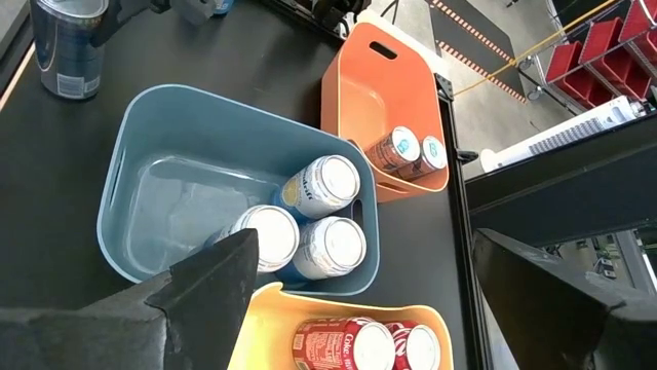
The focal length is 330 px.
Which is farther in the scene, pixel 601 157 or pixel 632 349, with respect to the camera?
pixel 601 157

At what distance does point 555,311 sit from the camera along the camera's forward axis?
70mm

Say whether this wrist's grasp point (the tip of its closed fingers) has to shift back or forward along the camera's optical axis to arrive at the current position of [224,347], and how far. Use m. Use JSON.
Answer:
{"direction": "back", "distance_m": 0.027}

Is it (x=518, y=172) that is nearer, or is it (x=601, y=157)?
(x=601, y=157)

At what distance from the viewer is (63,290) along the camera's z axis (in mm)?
307

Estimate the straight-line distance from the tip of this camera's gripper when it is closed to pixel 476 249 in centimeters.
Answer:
3.4

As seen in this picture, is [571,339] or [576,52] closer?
[571,339]

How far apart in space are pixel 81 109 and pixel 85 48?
0.086 meters

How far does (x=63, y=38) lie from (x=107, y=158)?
4.93 inches

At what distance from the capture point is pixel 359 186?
1.297ft

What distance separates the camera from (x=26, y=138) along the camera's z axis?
331 mm

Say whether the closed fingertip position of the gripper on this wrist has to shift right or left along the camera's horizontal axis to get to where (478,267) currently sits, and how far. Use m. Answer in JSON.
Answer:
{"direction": "right", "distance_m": 0.033}

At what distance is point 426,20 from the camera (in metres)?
2.963

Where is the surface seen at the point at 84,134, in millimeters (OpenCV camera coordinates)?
(-275, -57, 362)

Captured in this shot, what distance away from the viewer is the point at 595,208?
140.6 cm

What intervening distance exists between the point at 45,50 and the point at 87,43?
41mm

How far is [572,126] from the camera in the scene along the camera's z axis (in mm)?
2219

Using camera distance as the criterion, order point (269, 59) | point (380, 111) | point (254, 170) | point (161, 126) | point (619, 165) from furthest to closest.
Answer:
point (619, 165)
point (380, 111)
point (269, 59)
point (254, 170)
point (161, 126)

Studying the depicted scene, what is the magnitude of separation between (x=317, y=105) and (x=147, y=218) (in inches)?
13.13

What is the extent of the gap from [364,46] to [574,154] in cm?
128.6

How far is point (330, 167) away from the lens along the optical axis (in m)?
0.384

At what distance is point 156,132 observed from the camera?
0.347 meters

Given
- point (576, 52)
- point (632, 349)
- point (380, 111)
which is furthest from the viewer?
point (576, 52)

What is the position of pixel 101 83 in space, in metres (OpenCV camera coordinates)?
(-0.277, -0.121, 0.389)

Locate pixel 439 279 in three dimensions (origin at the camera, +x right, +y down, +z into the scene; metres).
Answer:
(0.193, 0.171, 0.612)

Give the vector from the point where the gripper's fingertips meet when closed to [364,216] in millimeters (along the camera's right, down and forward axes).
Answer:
(26, 18, 303)

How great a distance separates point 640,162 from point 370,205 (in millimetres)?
1297
